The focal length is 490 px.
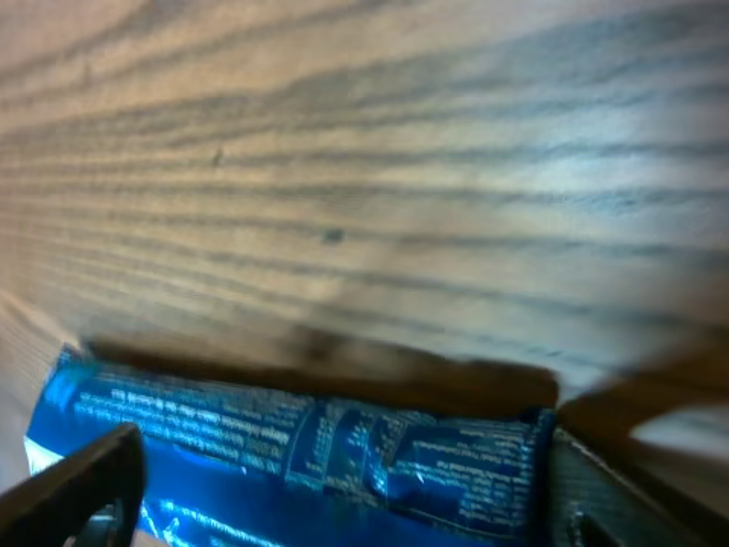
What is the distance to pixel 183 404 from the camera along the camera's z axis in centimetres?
12.8

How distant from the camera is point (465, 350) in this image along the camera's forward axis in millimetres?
103

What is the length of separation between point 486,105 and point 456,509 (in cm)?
7.1

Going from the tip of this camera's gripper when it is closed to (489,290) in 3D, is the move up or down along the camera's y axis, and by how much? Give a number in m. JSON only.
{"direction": "up", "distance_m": 0.031}

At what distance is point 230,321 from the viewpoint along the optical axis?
143 millimetres

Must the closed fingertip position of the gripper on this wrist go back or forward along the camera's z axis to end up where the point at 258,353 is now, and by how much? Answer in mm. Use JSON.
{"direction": "forward", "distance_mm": 45}

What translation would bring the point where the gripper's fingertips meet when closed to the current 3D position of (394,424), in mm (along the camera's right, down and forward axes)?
(10, -3, 8)

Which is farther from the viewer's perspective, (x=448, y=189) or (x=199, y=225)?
(x=199, y=225)

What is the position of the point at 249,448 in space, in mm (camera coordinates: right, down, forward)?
(-26, 40, 111)

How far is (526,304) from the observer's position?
3.65 inches

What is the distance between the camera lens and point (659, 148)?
7.4 cm

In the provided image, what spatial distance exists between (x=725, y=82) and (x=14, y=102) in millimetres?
209

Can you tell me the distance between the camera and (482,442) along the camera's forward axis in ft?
0.305

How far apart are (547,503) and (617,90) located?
0.074m

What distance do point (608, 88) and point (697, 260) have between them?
29 millimetres

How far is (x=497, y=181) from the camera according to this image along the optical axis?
0.290 feet

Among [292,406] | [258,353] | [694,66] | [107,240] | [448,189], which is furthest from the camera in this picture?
[107,240]

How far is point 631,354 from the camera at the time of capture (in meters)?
0.085

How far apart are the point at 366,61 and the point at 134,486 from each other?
0.299ft

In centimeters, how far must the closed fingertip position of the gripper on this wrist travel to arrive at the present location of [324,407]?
2.0

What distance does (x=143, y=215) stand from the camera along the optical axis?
0.491ft

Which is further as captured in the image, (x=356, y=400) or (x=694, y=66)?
(x=356, y=400)

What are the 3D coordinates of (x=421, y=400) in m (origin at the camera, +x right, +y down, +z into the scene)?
(0.013, 0.029, 0.113)

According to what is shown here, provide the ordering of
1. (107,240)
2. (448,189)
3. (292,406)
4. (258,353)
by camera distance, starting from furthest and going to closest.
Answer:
(107,240)
(258,353)
(292,406)
(448,189)

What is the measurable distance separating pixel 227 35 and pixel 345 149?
0.040m

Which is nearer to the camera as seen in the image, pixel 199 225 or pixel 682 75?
pixel 682 75

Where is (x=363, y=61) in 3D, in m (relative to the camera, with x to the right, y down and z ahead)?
(0.000, -0.041, 0.095)
